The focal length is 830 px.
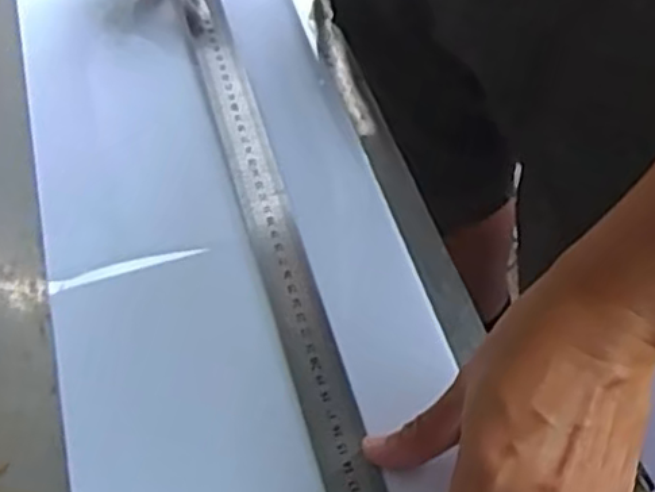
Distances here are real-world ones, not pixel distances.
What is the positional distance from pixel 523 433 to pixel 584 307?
5.7 centimetres

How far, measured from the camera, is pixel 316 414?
416 millimetres

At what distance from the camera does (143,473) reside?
1.358 ft

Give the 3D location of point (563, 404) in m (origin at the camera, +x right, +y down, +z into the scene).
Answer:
(0.096, 0.064, 0.324)

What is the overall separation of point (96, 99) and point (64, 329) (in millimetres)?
188

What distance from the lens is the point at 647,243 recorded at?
0.322 metres

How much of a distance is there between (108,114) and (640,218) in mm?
382

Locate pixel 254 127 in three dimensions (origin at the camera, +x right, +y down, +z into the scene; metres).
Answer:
(-0.045, -0.075, 0.543)

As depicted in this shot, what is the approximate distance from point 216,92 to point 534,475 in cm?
34.6

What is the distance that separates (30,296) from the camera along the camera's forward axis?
49.6 centimetres

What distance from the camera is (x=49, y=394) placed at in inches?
17.83

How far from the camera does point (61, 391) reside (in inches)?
17.77

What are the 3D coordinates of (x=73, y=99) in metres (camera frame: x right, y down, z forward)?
(-0.173, -0.100, 0.593)

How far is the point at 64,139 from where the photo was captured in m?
0.566

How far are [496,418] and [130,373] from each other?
8.55 inches

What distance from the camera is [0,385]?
464mm

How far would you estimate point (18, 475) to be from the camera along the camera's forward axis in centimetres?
42.7

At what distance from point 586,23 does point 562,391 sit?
0.811 ft
